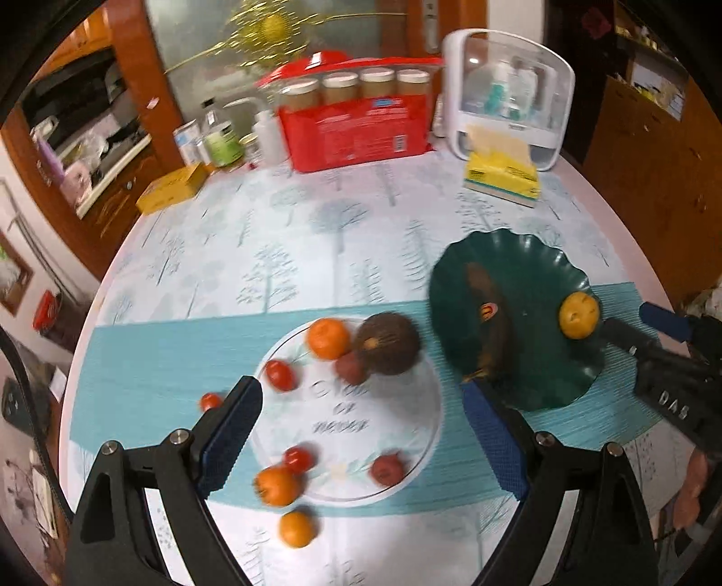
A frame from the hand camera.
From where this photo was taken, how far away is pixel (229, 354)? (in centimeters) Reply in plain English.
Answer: Pixel (229, 354) appears at a camera distance of 29.9 centimeters.
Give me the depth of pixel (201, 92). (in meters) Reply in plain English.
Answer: The camera is separated from pixel (201, 92) by 0.458 meters.
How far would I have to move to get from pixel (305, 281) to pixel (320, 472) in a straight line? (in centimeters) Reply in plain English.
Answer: Pixel (320, 472) lies at a distance from pixel (305, 281) of about 22.6 centimeters.
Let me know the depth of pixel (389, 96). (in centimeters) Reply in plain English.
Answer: Along the camera's viewing axis, pixel (389, 96) is 37.5 centimeters out.
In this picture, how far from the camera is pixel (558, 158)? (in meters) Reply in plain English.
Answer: Pixel (558, 158) lies at roughly 0.503 meters from the camera.
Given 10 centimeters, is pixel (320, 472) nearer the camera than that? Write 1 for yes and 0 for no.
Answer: 0
